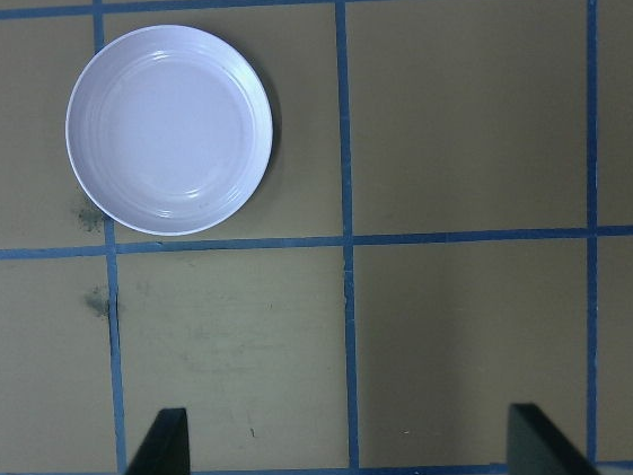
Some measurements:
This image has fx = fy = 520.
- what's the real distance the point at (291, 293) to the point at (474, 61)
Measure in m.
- Approximately 0.291 m.
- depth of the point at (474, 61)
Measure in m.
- Approximately 0.507 m.
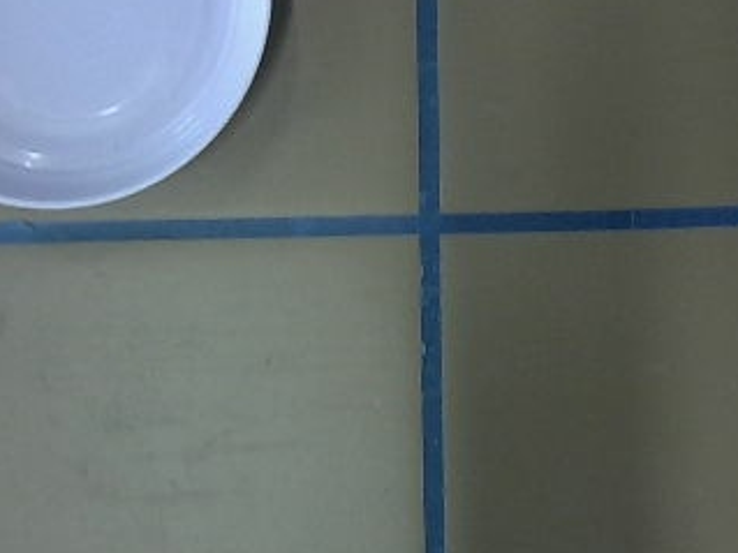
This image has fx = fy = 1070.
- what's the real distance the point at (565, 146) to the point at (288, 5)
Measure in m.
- Approximately 0.147 m.
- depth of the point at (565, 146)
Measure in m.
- Approximately 0.505 m.
